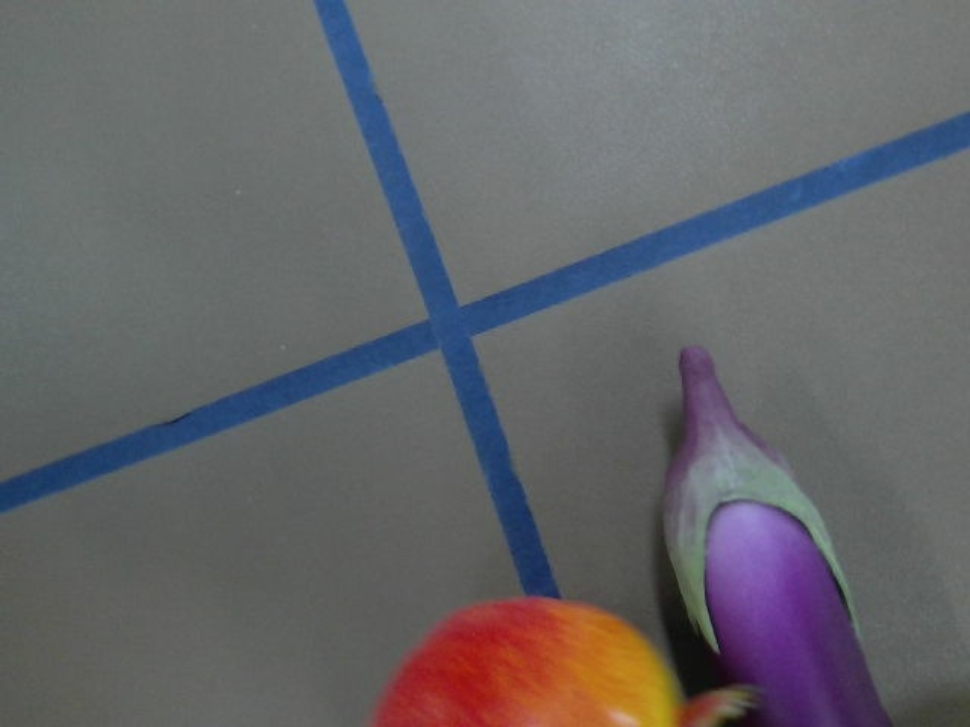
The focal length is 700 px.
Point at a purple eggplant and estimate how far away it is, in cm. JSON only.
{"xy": [763, 583], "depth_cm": 16.8}
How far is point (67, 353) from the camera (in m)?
0.236
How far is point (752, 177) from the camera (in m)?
0.207
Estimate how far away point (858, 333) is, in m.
0.199
